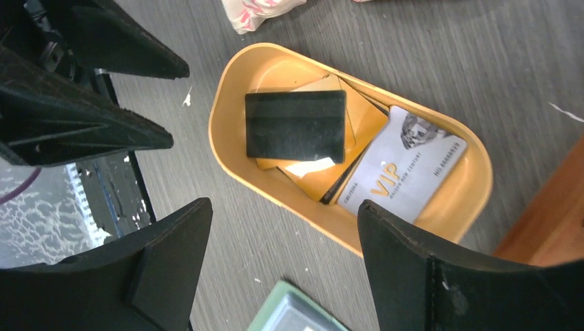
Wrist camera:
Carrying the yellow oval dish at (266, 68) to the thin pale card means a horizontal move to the right in the frame.
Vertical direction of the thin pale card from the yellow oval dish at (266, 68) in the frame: down
